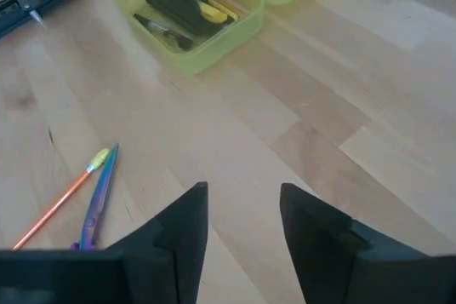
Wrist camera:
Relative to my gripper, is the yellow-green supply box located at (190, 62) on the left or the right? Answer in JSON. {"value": "left"}
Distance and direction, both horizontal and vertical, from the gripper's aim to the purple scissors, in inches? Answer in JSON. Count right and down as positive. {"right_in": -5.4, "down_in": 4.1}
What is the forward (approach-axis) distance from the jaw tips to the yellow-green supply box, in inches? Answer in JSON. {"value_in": 10.0}
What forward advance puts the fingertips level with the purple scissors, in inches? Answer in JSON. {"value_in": 5.3}
